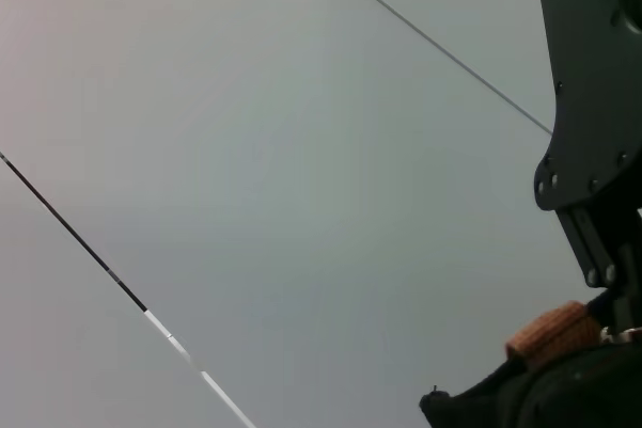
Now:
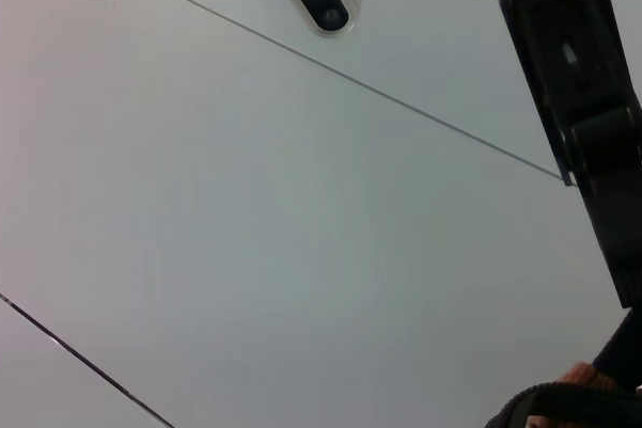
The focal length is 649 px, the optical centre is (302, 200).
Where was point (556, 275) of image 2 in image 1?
[544, 242]
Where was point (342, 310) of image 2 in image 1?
[330, 233]
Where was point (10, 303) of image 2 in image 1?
[5, 160]
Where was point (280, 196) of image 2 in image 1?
[292, 111]
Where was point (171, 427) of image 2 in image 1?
[144, 308]
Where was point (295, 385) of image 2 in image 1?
[271, 294]
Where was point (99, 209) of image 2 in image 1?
[109, 86]
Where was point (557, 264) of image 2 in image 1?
[547, 231]
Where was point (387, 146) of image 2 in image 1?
[408, 83]
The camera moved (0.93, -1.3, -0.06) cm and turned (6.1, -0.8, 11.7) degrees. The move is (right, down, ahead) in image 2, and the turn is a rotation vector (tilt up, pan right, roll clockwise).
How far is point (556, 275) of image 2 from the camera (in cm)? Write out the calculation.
Match in image 1: (544, 242)
Lens distortion: small
Without the rotation = (544, 242) rotated by (-6.1, 0.8, -11.7) degrees = (567, 260)
Parallax in y = 260 − 275 = -15 px
Pixels from centre = 260 − 200 = 60 px
Depth = (focal length × move down − pixels from centre × move ahead) ÷ parallax = (649 × (-1.3) − 60 × (-0.06)) ÷ (-15) = (-843.7 − (-3.6)) ÷ (-15) = -840.1 ÷ (-15) = 56.0 cm
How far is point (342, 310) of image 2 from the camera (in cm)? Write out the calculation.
Match in image 1: (330, 233)
Lens distortion: small
Without the rotation = (330, 233) rotated by (-6.1, 0.8, -11.7) degrees = (353, 295)
Parallax in y = 295 − 310 = -15 px
Pixels from centre = 295 − 200 = 95 px
Depth = (focal length × move down − pixels from centre × move ahead) ÷ parallax = (649 × (-1.3) − 95 × (-0.06)) ÷ (-15) = (-843.7 − (-5.7)) ÷ (-15) = -838 ÷ (-15) = 55.9 cm
